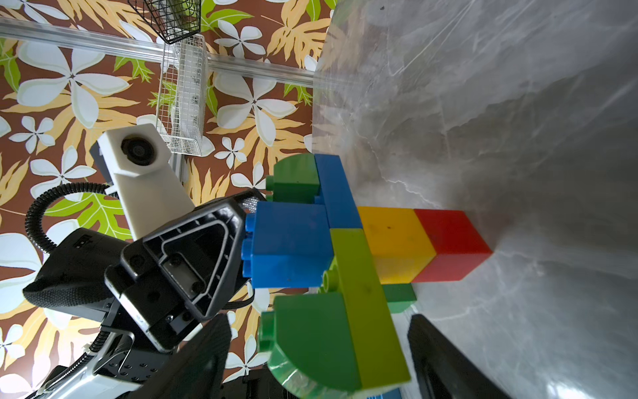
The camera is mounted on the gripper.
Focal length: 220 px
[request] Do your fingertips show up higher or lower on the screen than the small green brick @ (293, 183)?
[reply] Lower.
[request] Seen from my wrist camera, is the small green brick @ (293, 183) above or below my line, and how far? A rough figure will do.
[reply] Up by 3 centimetres.
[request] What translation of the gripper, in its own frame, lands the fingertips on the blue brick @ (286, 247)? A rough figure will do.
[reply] Left by 2 centimetres / up by 2 centimetres / forward by 2 centimetres.
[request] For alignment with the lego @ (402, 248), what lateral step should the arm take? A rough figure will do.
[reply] Right by 4 centimetres.
